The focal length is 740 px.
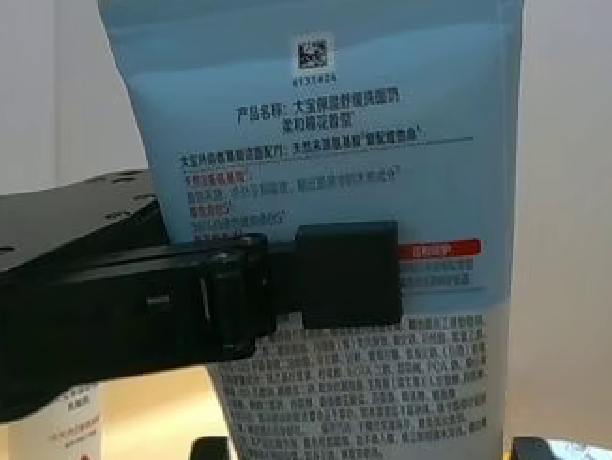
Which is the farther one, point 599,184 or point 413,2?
point 599,184

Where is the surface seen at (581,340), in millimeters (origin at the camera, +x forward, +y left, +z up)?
(460, -175, -70)

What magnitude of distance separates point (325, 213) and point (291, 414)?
0.134ft

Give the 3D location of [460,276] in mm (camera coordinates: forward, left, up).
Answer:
(126, -27, -8)

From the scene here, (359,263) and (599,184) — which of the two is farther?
(599,184)

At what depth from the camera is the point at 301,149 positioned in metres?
0.123

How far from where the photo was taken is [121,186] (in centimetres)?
16.8

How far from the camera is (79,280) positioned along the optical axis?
0.115m

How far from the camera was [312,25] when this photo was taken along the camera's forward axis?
0.391 ft

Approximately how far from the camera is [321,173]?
0.405 feet

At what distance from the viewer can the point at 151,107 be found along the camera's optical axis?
125 mm

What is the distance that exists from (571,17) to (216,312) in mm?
400

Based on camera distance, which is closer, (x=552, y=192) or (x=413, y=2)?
(x=413, y=2)

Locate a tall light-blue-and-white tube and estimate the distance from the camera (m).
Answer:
(353, 335), 0.131 m

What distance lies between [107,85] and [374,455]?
68.8cm

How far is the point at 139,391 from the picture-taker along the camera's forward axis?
0.549 metres

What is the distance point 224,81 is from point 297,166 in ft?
0.058

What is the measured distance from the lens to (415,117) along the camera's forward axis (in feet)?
0.389
